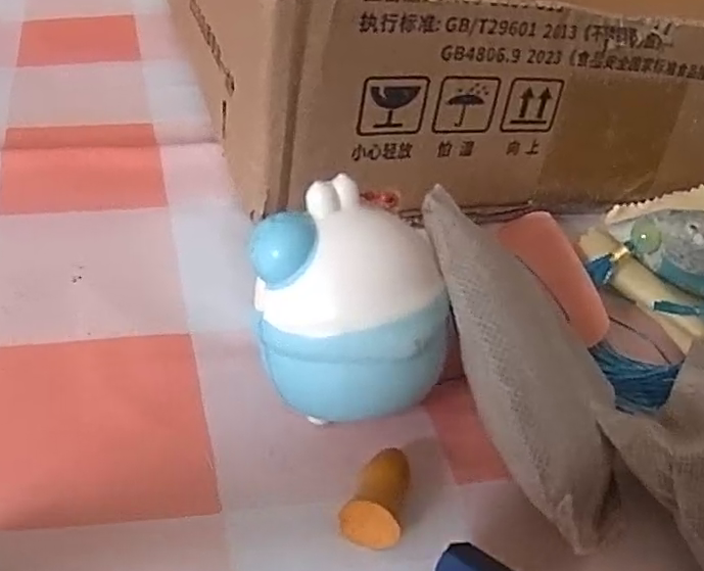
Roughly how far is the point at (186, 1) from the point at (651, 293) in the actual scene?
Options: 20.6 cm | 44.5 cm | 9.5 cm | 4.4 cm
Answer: 20.6 cm
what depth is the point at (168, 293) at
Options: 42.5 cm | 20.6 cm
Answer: 20.6 cm
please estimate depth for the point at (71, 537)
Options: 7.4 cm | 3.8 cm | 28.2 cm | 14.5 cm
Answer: 14.5 cm
